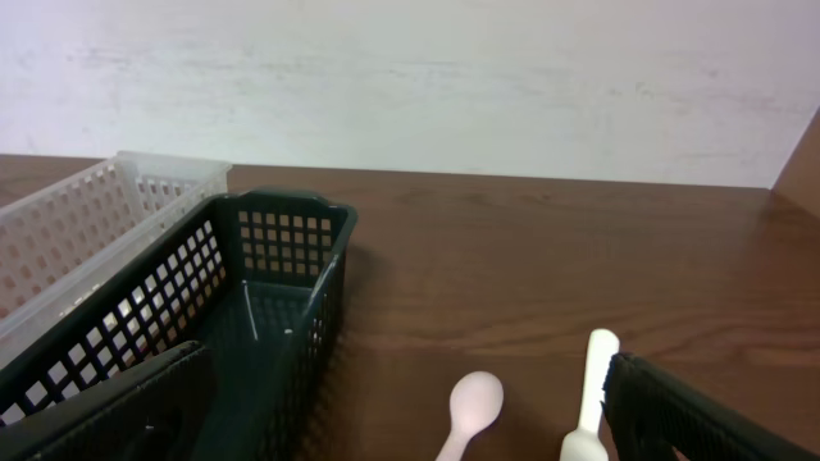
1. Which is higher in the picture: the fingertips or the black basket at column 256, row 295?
the black basket at column 256, row 295
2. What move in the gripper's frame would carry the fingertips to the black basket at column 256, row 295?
5.2 inches left / 5.2 inches down / 9.2 inches forward
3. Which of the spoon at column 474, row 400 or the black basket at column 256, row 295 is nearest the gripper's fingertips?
the spoon
